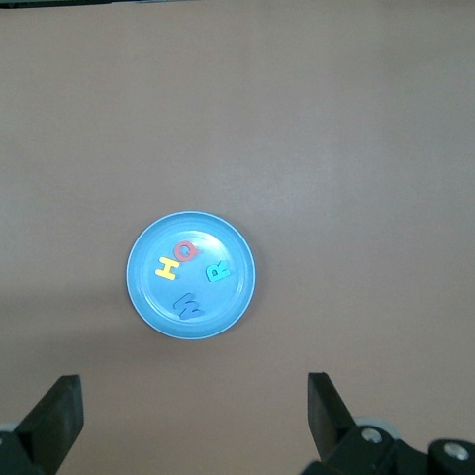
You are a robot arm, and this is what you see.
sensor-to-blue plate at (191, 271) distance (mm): 604
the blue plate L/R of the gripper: left
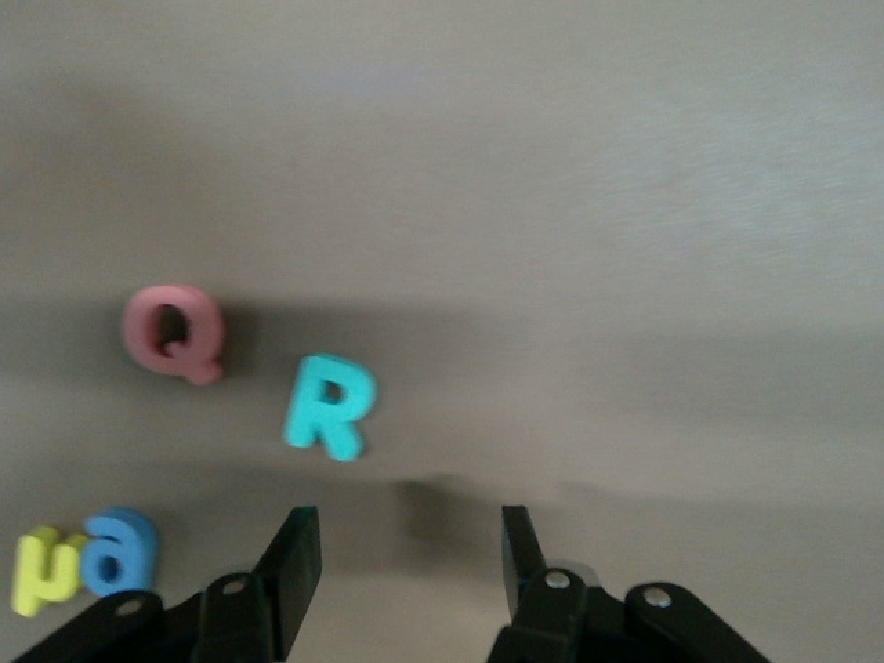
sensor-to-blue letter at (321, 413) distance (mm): 184
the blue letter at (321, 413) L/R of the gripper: left
